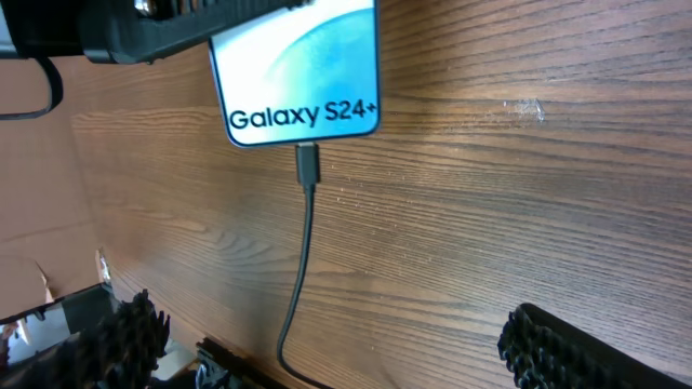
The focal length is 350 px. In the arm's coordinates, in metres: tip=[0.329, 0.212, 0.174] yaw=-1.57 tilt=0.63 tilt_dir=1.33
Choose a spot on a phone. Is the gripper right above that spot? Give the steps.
Phone: pixel (296, 58)
Where the gripper would land: (502, 182)
Gap right in the image ≈ -0.064 m
Gap up in the image ≈ 0.073 m
Image right, in the arm's axes = (cos(yaw), sin(yaw)) = (cos(-1.57), sin(-1.57)) = (0.001, -1.000)
Image up, in the arm's axes = (-sin(yaw), cos(yaw)) = (1.000, 0.001)
Move = gap right * image right + gap up * image up = -0.064 * (0.001, -1.000) + 0.073 * (1.000, 0.001) = (0.073, 0.064) m
Target = tip + move = (0.329, 0.212) + (0.073, 0.064) = (0.402, 0.276) m
Length of the move = sqrt(0.073^2 + 0.064^2) = 0.097 m
Lined up (within 0.02 m)? 0.097 >= 0.02, so no
